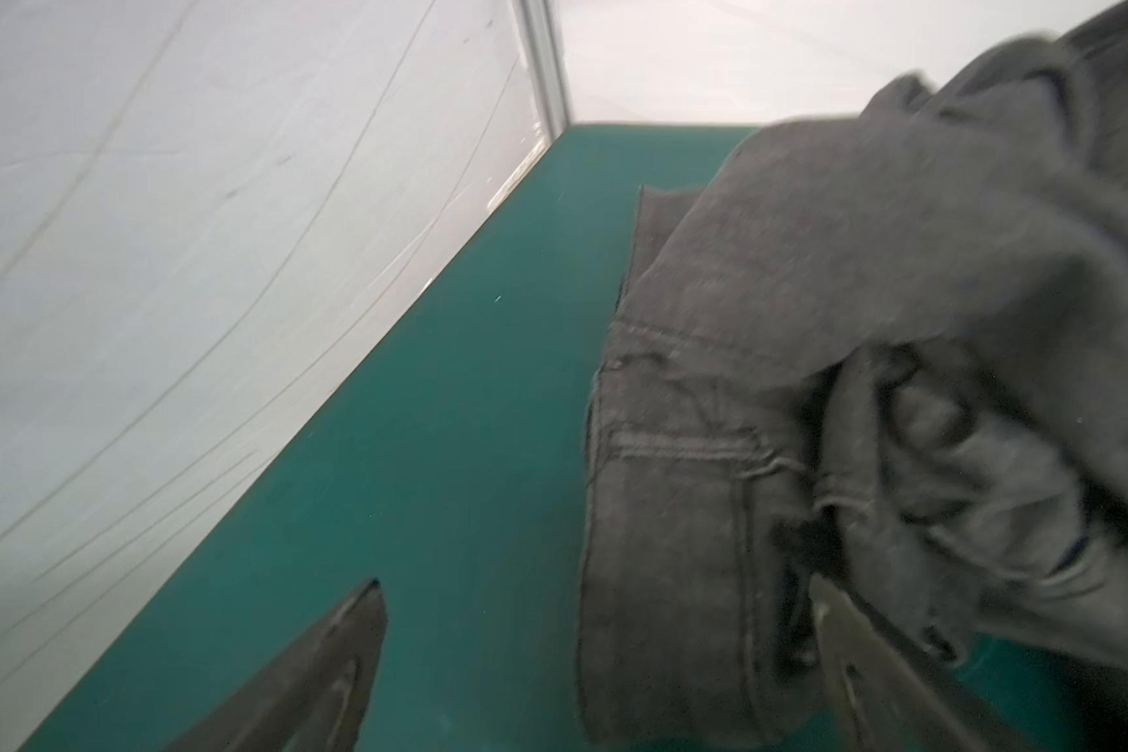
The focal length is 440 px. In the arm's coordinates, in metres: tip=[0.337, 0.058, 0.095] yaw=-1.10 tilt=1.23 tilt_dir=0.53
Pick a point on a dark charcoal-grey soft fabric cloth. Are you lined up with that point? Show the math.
Dark charcoal-grey soft fabric cloth: pixel (910, 393)
Where the gripper would land if lowered vertically: (616, 658)
Offset right in the picture ≈ 0.084 m
Offset up in the picture ≈ 0.045 m
Picture right, in the arm's axes = (cos(yaw), sin(yaw)) = (cos(-1.10), sin(-1.10)) = (0.454, -0.891)
Picture up, in the arm's axes = (-sin(yaw), cos(yaw)) = (0.891, 0.454)
Move = offset right × picture right + offset up × picture up = 0.084 × (0.454, -0.891) + 0.045 × (0.891, 0.454) = (0.078, -0.054) m
Target = tip + move = (0.337, 0.058) + (0.078, -0.054) = (0.415, 0.004) m
Length of the move = √(0.078² + (-0.054)²) = 0.095 m
Lined up (within 0.02 m)? 0.095 ≥ 0.02, so no
